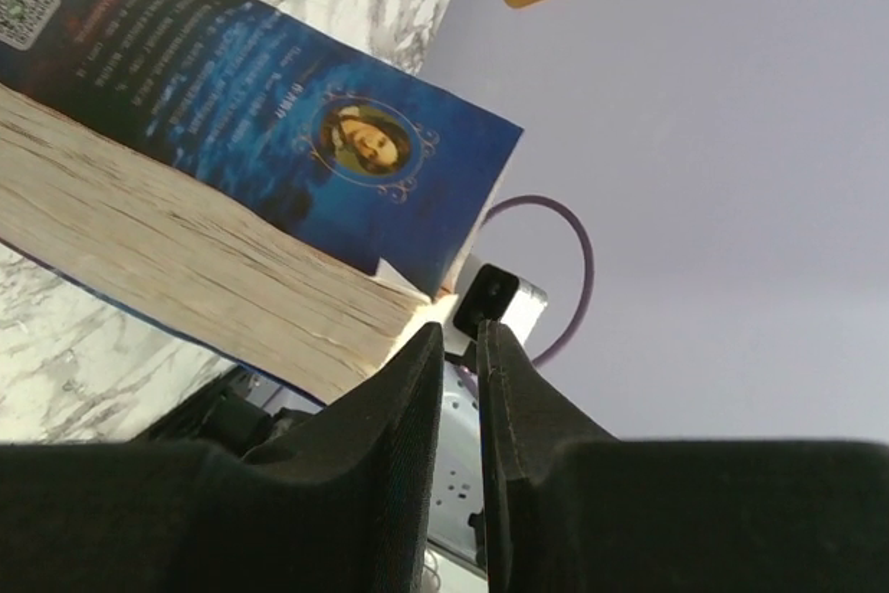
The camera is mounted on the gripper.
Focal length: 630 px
how far till the fingertips are even with the book at (216, 164)
Give it in cm. Tell me briefly.

7.5 cm forward.

So if I just push forward from here, do I pass within 4 cm of the book at (216, 164)? Return a boolean.

False

